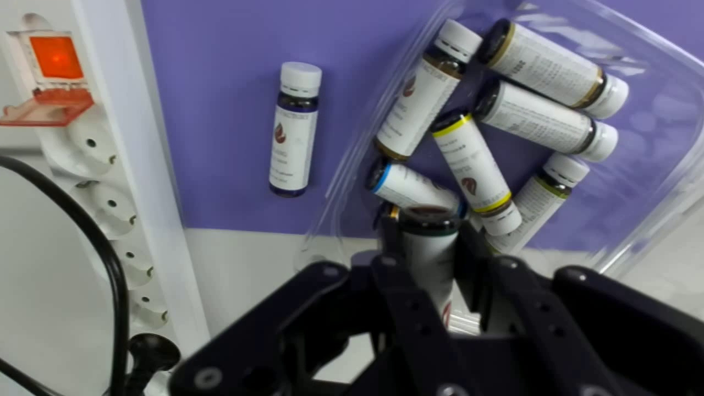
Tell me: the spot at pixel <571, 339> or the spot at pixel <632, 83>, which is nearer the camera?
spot at pixel <571, 339>
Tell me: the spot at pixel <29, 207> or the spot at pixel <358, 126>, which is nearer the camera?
spot at pixel <358, 126>
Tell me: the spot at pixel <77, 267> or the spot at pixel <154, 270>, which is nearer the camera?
spot at pixel <154, 270>
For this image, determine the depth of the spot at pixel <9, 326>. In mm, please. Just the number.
360
